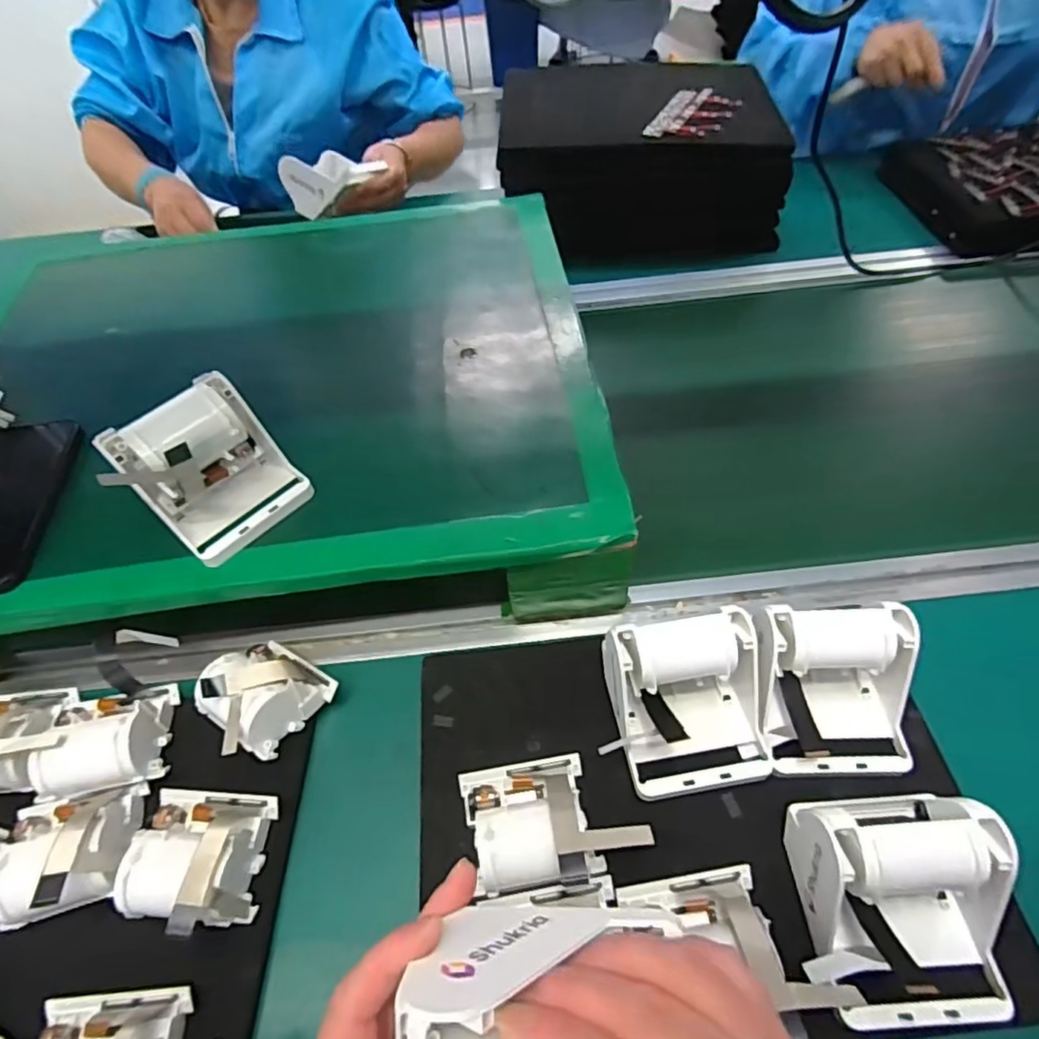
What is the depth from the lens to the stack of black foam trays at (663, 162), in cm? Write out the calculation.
Edges: (496, 164), (793, 153)
True size across the line of sight ≈ 39.7 cm
Size in the image = √((793 − 496)² + (164 − 153)²) = 297 px
Focal length ≈ 590 px
Distance = focal length × true size ÷ size in the image = 590 × 39.7 ÷ 297 = 78.9 cm
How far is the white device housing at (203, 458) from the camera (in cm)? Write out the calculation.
Edges: (143, 414), (248, 546)
True size across the line of sight ≈ 11.6 cm
Size in the image = √((248 − 143)² + (546 − 414)²) = 169 px
Distance = focal length × true size ÷ size in the image = 590 × 11.6 ÷ 169 = 40.5 cm
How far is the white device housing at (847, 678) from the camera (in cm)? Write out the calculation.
Edges: (837, 607), (837, 775)
True size across the line of sight ≈ 11.0 cm
Size in the image = 775 − 607 = 168 px
Distance = focal length × true size ÷ size in the image = 590 × 11.0 ÷ 168 = 38.6 cm
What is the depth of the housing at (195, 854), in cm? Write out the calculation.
Edges: (120, 862), (265, 862)
True size across the line of sight ≈ 8.8 cm
Size in the image = 265 − 120 = 145 px
Distance = focal length × true size ÷ size in the image = 590 × 8.8 ÷ 145 = 35.8 cm
